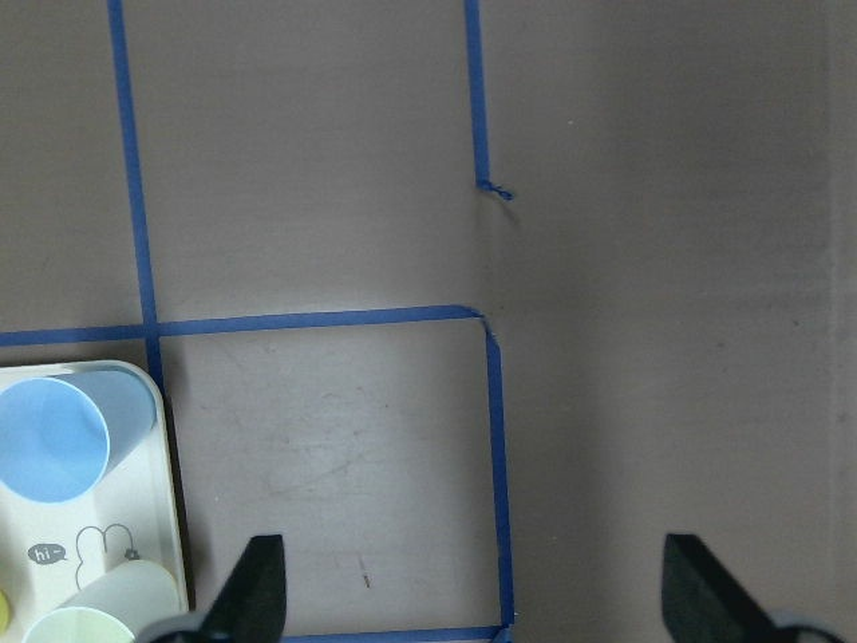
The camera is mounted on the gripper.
What is the remaining forward travel for the fingers to reach the light blue cup? roughly 26.1 centimetres
Left of the end effector or right of it, where's the light blue cup? left
